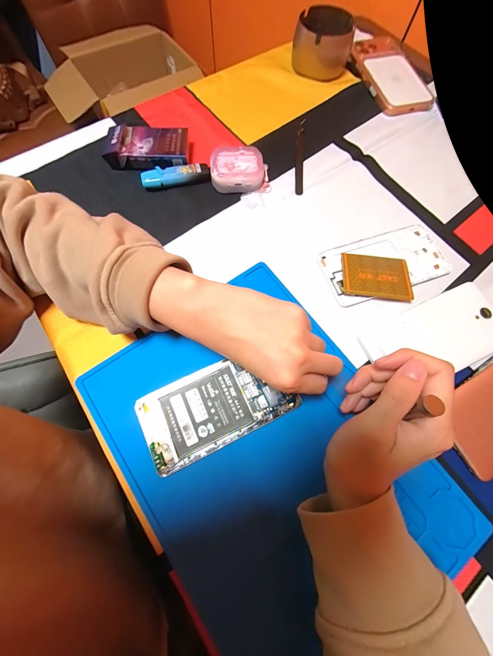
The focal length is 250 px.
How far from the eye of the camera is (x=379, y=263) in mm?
287

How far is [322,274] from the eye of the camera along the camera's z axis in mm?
285

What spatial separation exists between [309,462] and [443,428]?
0.11m

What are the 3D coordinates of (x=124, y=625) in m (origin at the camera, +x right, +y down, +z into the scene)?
(-0.116, 0.284, 0.239)

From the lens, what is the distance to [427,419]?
0.501ft

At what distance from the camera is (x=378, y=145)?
0.35m

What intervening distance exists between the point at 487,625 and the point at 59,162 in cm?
64.4

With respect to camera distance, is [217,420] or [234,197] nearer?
[217,420]

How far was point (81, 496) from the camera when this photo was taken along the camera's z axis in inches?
10.76

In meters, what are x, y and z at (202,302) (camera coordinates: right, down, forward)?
(-0.032, -0.019, 0.184)

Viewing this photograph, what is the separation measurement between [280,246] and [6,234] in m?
0.25

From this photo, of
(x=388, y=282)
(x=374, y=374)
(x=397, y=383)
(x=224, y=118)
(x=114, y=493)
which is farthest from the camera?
(x=224, y=118)

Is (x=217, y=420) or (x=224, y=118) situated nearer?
(x=217, y=420)

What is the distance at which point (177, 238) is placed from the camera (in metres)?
0.30

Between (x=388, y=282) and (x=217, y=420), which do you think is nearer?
(x=217, y=420)

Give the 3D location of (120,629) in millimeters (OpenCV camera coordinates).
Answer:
(-117, 281, 234)

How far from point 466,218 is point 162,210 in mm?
387

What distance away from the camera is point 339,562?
6.68 inches

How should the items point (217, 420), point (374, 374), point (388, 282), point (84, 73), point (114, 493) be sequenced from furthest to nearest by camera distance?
1. point (84, 73)
2. point (114, 493)
3. point (388, 282)
4. point (217, 420)
5. point (374, 374)

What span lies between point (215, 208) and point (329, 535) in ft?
1.10

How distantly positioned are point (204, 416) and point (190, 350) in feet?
0.21

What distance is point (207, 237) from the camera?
0.30 meters

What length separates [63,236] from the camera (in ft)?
0.67
